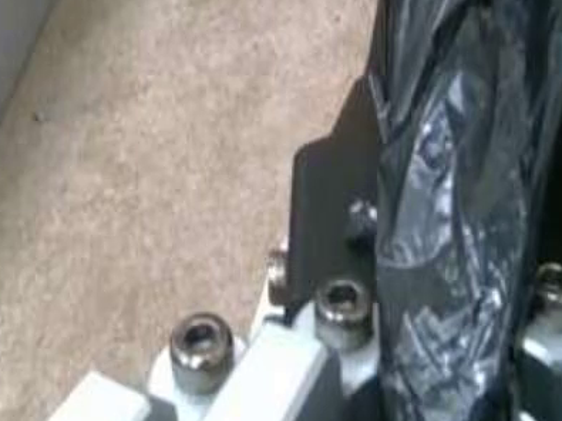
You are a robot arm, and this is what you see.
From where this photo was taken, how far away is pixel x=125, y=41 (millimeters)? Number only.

719

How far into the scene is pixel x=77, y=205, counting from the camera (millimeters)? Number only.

603

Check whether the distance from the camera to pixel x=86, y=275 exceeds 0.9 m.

no

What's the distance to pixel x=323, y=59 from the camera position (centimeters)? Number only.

67.7

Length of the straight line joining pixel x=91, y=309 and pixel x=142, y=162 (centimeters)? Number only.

12.0

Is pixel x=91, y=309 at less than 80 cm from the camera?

yes

